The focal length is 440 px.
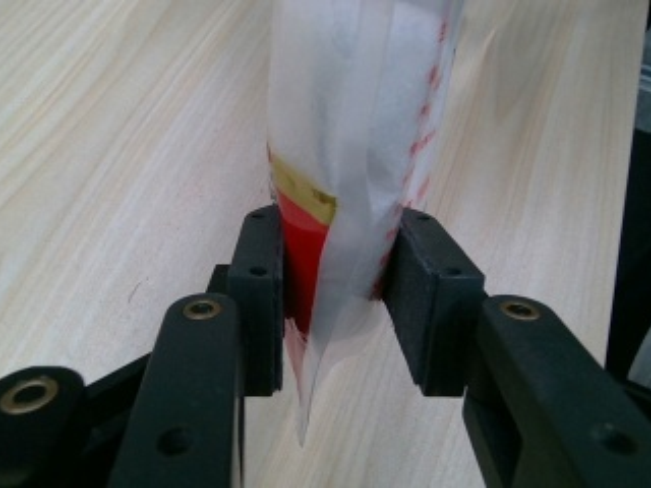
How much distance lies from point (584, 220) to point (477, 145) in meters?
0.059

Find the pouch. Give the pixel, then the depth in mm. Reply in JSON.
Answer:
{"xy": [336, 153], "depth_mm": 77}

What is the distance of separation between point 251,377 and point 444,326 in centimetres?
3.8

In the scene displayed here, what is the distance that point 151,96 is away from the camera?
0.692ft

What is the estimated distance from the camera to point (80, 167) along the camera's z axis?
0.626 ft

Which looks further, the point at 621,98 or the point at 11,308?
the point at 621,98

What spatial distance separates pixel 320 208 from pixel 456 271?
1.10 inches

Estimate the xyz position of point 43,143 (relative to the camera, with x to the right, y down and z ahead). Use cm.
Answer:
(-12.9, -4.6, 19.4)

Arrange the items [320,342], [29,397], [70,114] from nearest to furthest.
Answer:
[29,397] < [320,342] < [70,114]

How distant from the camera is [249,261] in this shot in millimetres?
86

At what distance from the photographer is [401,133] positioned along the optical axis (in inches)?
3.01

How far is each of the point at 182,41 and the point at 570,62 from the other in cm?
21.1

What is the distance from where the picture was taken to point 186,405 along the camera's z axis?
0.183 feet

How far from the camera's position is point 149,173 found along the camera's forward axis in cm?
19.2

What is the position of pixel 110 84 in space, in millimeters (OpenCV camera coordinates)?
(-106, -79, 212)

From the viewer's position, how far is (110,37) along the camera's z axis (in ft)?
0.740

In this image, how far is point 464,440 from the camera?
15.8 centimetres

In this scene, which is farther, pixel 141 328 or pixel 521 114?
pixel 521 114
